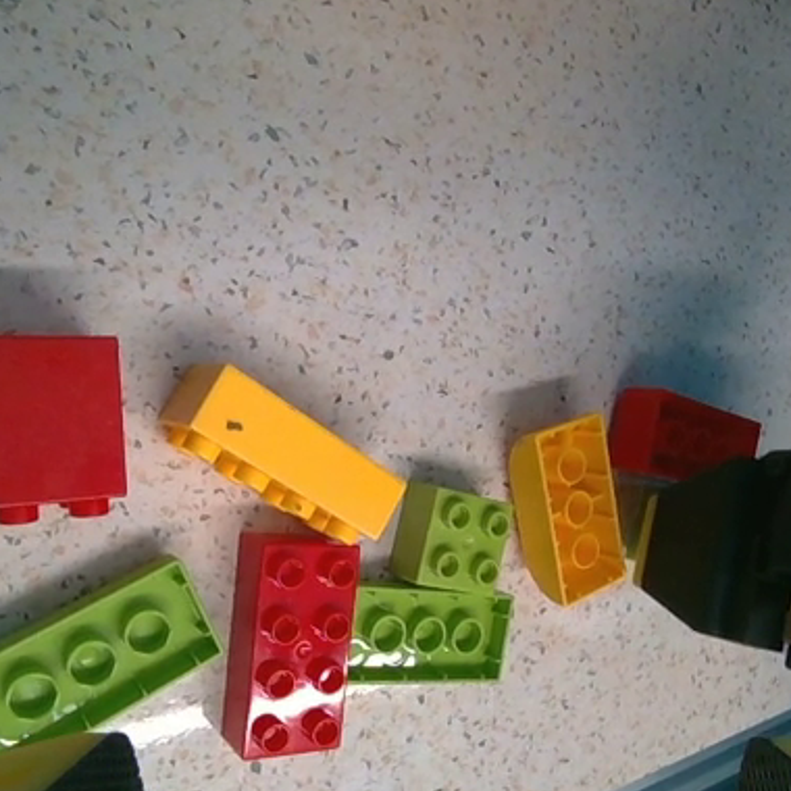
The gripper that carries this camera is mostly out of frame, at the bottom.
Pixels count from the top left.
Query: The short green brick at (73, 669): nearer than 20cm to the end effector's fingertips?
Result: Yes
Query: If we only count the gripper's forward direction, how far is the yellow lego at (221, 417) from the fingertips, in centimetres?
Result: About 12.1cm
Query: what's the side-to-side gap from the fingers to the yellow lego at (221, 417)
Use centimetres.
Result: 5.5cm to the left
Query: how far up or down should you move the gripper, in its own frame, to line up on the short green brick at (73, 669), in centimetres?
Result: 6.9cm down
